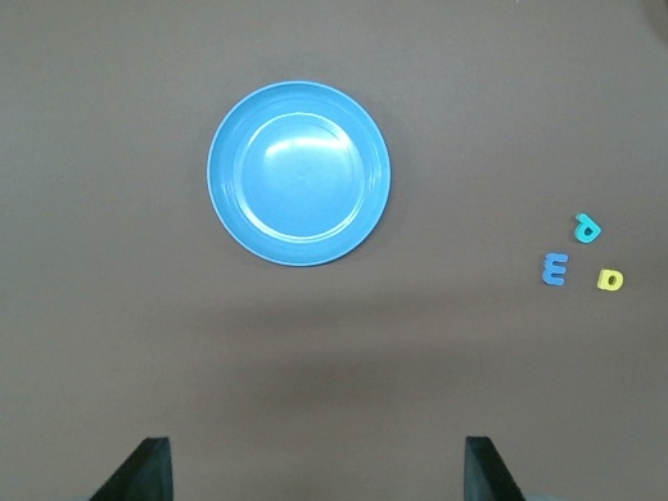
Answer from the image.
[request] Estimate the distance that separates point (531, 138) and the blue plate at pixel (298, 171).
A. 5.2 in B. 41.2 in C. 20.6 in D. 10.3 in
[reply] D
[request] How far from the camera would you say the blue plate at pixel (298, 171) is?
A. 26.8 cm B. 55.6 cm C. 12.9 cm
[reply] B
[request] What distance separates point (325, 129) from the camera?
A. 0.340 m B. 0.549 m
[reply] B
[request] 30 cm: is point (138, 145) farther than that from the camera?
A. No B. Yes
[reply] B
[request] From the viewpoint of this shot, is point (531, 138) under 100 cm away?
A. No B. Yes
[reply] B
